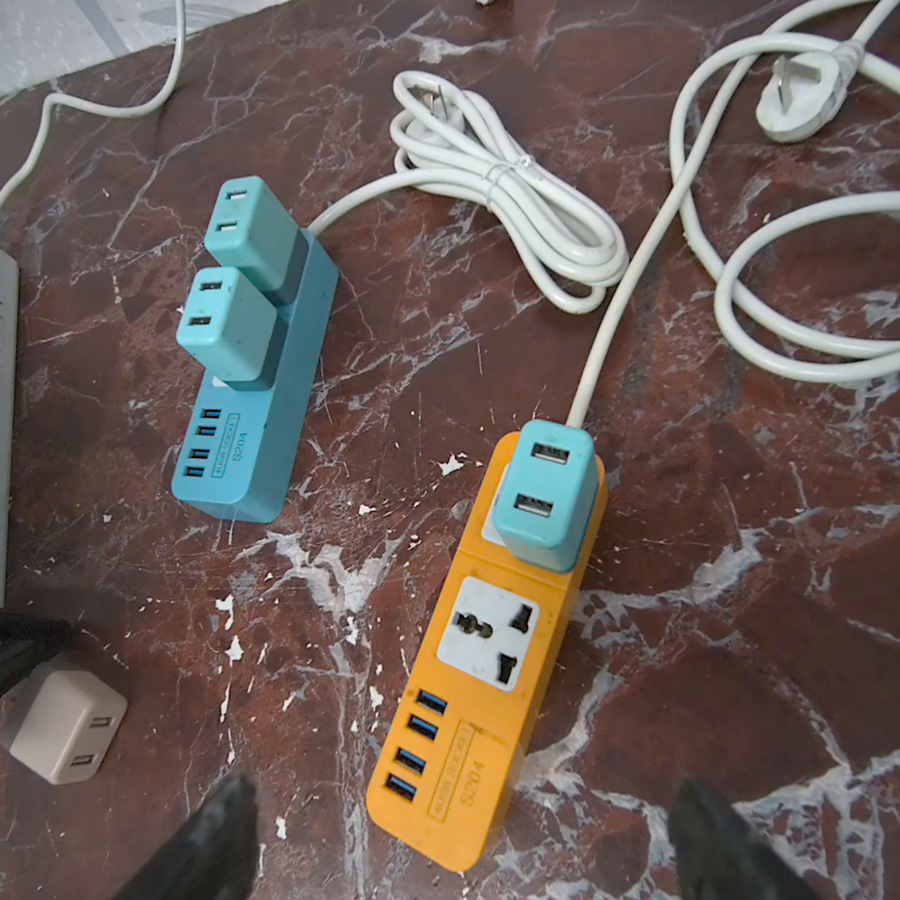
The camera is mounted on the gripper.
Lining my fingers up with the blue power strip @ 246,427 takes a sideways move of 4.4 inches left.
In the pointing direction, the distance still to close between the jaws and the blue power strip @ 246,427 is 8.2 inches.
